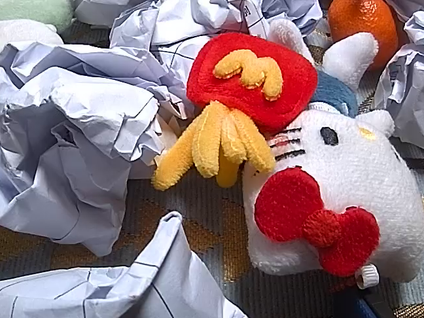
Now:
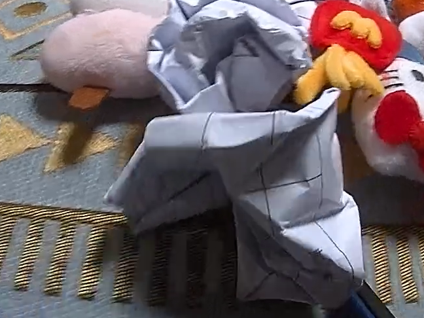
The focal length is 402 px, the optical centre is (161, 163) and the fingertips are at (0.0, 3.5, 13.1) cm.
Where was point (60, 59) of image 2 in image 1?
out of view
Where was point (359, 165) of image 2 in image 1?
[247, 259]
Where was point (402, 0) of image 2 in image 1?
[337, 16]
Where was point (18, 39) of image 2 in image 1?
out of view
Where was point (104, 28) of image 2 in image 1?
out of view
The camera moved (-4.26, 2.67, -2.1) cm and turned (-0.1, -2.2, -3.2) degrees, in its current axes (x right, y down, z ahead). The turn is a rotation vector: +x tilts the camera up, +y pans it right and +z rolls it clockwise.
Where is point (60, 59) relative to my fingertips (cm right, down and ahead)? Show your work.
Same point in image 1: out of view, so can't triangulate
Estimated depth ≈ 14.4 cm
Right of the camera ≈ -3.8 cm
Down from the camera ≈ -3.9 cm
From the fingertips = (right, down, depth) − fingertips = (-3.8, -3.9, 14.4) − (0.0, 3.5, 13.1) = (-3.8, -7.4, 1.3) cm
Between the fingers? no
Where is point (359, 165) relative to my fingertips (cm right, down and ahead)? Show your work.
Same point in image 1: (247, 259)
Lens distortion: too large to triangulate
Estimated depth ≈ 14.3 cm
Right of the camera ≈ 7.7 cm
Down from the camera ≈ 0.1 cm
From the fingertips = (right, down, depth) − fingertips = (7.7, 0.1, 14.3) − (0.0, 3.5, 13.1) = (7.7, -3.4, 1.2) cm
Between the fingers? no
